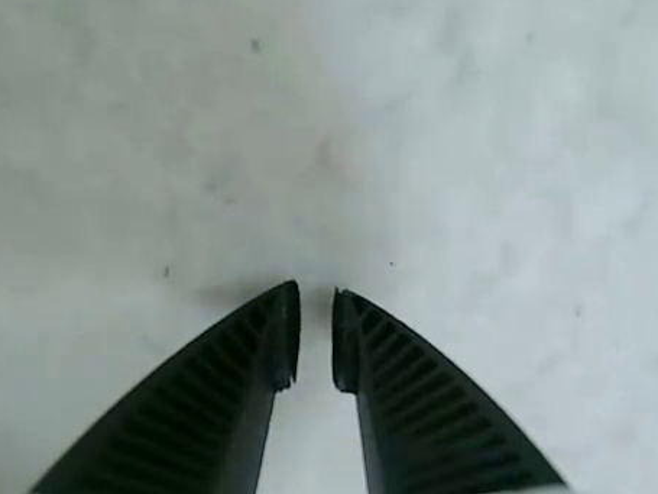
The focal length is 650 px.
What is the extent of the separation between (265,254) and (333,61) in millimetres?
39

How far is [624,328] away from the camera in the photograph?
0.13 metres

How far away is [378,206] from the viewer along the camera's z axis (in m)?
0.12

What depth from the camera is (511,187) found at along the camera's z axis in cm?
12.1

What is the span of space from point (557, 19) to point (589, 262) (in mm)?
46

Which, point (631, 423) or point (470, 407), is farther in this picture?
point (631, 423)

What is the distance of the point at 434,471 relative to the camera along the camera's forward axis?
3.40 inches

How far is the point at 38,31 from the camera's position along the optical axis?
0.11m

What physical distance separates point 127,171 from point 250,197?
23 mm

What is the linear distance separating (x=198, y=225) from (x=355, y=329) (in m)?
0.04

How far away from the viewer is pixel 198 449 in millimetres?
90

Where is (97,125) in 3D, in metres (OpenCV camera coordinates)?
(-0.041, -0.022, 0.118)

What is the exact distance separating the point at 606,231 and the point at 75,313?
10.5cm

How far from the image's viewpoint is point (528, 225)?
124mm

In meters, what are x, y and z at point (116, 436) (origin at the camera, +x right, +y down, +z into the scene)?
(-0.029, 0.026, 0.091)

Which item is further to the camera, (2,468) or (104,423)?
(2,468)

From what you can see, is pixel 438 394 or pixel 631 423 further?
pixel 631 423

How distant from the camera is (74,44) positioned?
0.11 m

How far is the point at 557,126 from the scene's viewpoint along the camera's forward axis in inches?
4.60

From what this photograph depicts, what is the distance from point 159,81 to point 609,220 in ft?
0.28

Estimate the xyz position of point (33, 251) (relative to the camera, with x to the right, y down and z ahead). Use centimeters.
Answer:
(-5.6, 0.1, 12.7)
